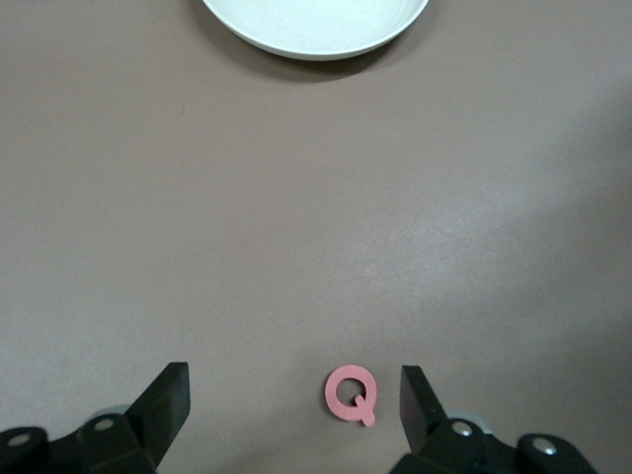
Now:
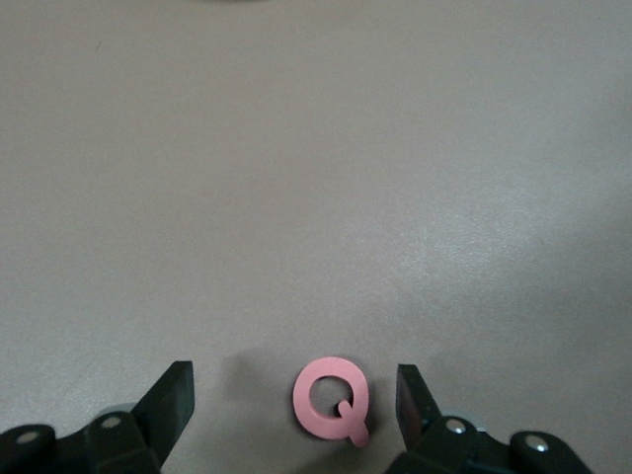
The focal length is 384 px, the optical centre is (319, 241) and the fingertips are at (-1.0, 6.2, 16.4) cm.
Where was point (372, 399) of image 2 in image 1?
[378, 395]
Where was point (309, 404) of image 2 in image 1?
[336, 396]
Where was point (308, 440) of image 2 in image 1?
[334, 421]
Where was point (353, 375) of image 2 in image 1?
[367, 378]
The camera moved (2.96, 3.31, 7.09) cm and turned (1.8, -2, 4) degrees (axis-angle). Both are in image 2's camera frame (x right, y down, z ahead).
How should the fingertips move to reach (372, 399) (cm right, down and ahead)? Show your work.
In image 1: (378, 395)
Lens distortion: small
Corrected for the turn = (378, 395) rotated by (-1.8, 2, -4) degrees = (404, 405)
Parallax in x = 404 - 372 = 32 px
Pixels from centre = 404 - 319 = 85 px
Depth = (focal length · move right - pixels from centre · move ahead) / parallax = (384 · 2.96 - 85 · 7.09) / 32 = (1136.64 - 602.65) / 32 = 533.99 / 32 = 16.7 cm
Right of the camera = (x - centre x) · depth / focal length = (372 - 319) · 16.7 / 384 = 2.3 cm
Down from the camera = (y - centre y) · depth / focal length = (399 - 241) · 16.7 / 384 = 6.9 cm
Offset = (right, down, depth) - fingertips = (2.3, 6.9, 16.7) - (-1.0, 6.2, 16.4) = (3.3, 0.7, 0.3) cm
Would the fingertips close on that exact spot? maybe
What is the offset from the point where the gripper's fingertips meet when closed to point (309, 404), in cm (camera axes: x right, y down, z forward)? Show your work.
In image 1: (336, 396)
Lens distortion: small
Corrected for the turn = (336, 396) rotated by (-1.8, 2, -4) degrees = (361, 409)
Parallax in x = 361 - 309 = 52 px
Pixels from centre = 361 - 319 = 42 px
Depth = (focal length · move right - pixels from centre · move ahead) / parallax = (384 · 2.96 - 42 · 7.09) / 52 = (1136.64 - 297.78) / 52 = 838.86 / 52 = 16.1 cm
Right of the camera = (x - centre x) · depth / focal length = (309 - 319) · 16.1 / 384 = -0.4 cm
Down from the camera = (y - centre y) · depth / focal length = (404 - 241) · 16.1 / 384 = 6.8 cm
Offset = (right, down, depth) - fingertips = (-0.4, 6.8, 16.1) - (-1.0, 6.2, 16.4) = (0.6, 0.6, -0.3) cm
Would the fingertips close on that exact spot? yes
